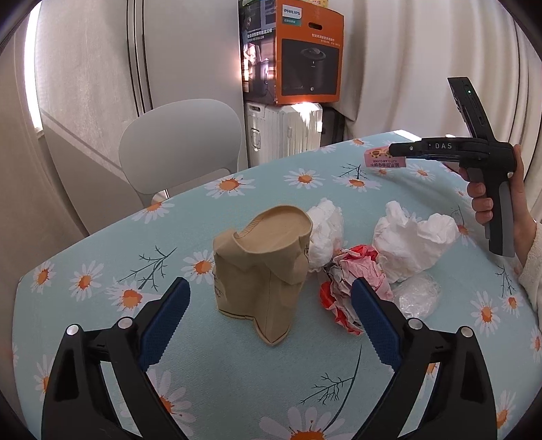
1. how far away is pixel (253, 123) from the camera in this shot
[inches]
40.2 inches
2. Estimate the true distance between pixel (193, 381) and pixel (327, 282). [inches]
4.8 inches
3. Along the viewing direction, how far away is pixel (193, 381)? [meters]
0.104 meters
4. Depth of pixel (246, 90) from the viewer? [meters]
0.932 meters
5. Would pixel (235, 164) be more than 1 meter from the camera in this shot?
No
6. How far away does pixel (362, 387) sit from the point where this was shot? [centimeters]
9.8 centimeters
